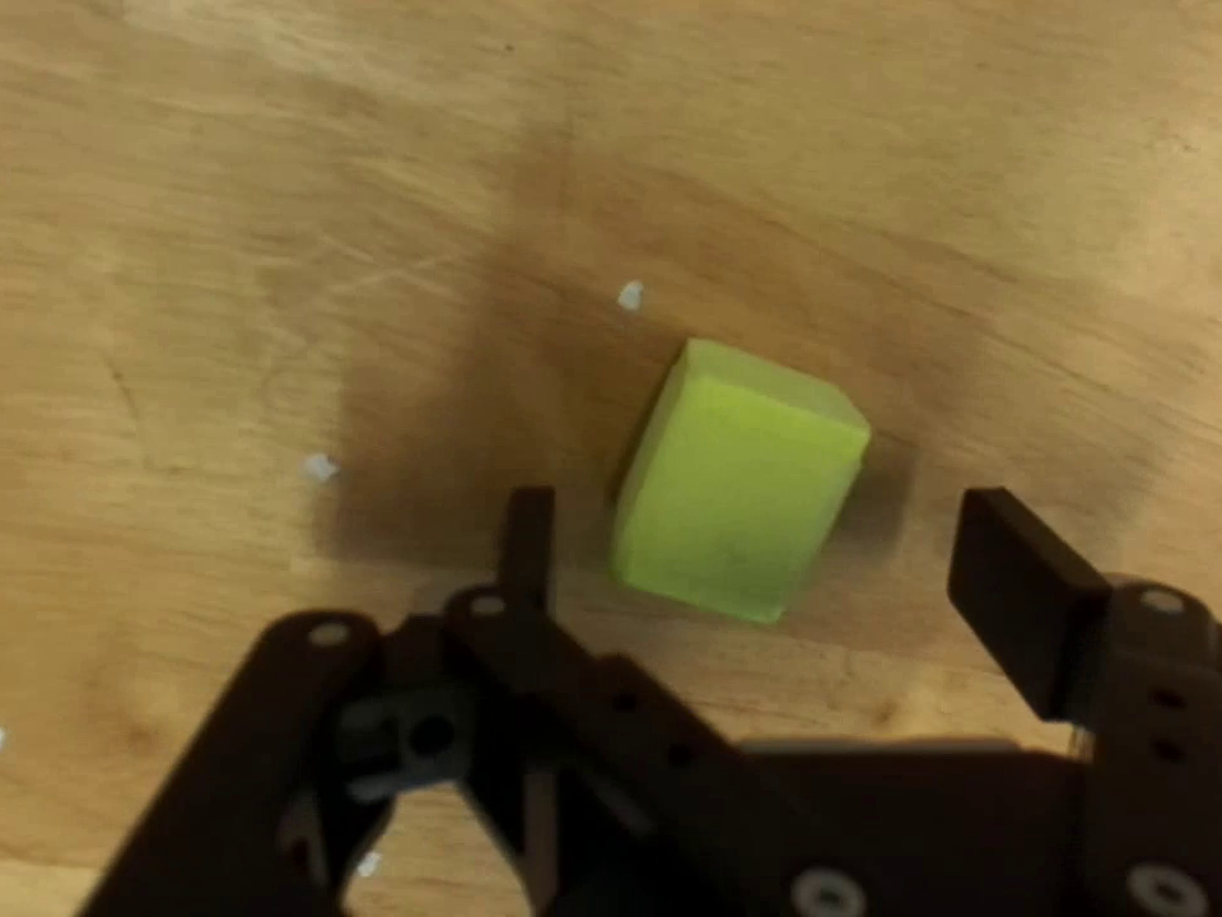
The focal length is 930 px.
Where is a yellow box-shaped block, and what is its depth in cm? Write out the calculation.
Location: (738, 492)
Opposite edges: (687, 604), (787, 367)
Size in pixels = √((787 - 687)² + (604 - 367)²) = 257 px
True size ≈ 4.2 cm
Depth = focal length × true size / size in pixels = 930 × 4.2 / 257 = 15.2 cm
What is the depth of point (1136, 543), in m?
0.178
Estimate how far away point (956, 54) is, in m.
0.142
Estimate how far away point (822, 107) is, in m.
0.143
